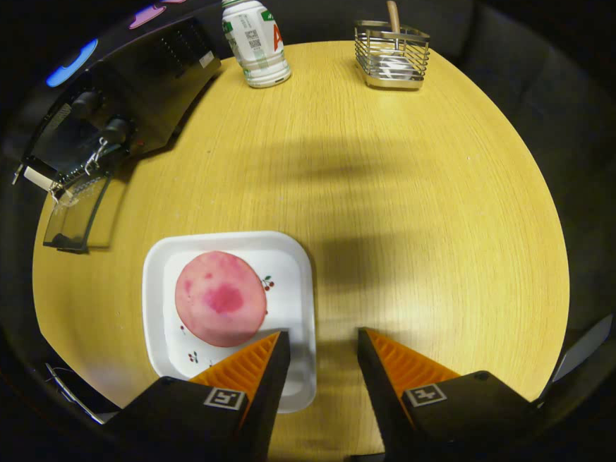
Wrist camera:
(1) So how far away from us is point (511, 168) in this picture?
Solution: roughly 6.9 inches
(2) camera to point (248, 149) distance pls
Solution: roughly 8.8 inches
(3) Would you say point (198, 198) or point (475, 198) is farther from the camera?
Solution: point (198, 198)
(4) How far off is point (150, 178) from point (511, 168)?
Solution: roughly 17.0 inches
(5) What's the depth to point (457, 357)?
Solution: roughly 5.0 inches
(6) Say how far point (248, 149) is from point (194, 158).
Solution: roughly 2.8 inches
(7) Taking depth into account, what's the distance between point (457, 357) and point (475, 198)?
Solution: roughly 6.3 inches
